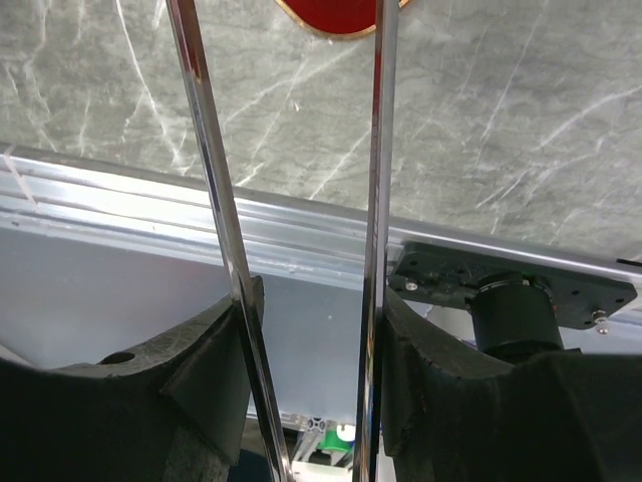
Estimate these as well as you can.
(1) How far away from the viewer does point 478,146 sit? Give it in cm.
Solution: 24.1 centimetres
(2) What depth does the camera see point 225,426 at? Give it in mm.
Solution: 97 millimetres
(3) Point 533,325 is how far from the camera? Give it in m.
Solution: 0.288 metres
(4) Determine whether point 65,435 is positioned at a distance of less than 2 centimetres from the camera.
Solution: nope
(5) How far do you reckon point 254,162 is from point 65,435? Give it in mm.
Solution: 235 millimetres
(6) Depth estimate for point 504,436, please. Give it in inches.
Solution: 1.6 inches
